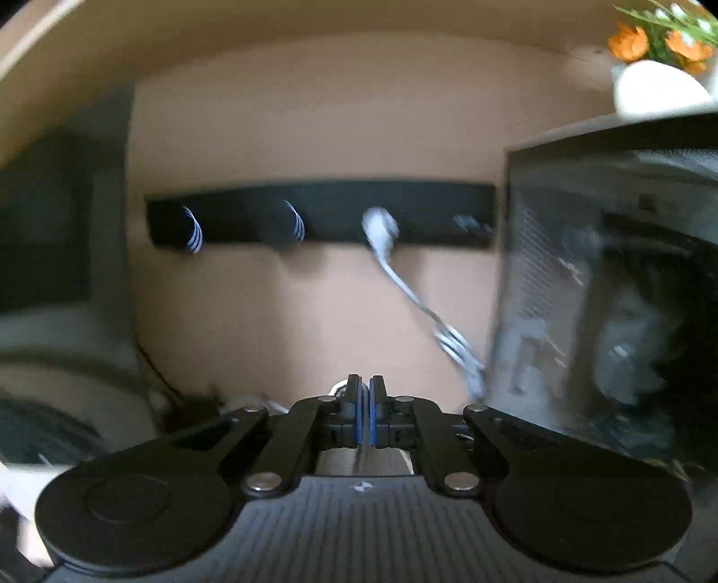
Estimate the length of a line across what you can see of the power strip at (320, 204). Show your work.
True span ~ 6.6 cm
Endpoints: (320, 180), (321, 242)
Span in pixels = sqrt((321 - 320)**2 + (242 - 180)**2) = 62 px
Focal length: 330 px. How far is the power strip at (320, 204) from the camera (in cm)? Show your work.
Distance from the camera = focal length * true span / span in pixels = 330 * 6.6 / 62 = 35.1 cm
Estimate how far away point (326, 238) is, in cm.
35.0
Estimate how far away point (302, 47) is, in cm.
28.1
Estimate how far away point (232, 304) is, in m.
0.403
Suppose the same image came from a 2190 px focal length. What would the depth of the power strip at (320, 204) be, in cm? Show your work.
Distance from the camera = focal length * true span / span in pixels = 2190 * 6.6 / 62 = 233.1 cm
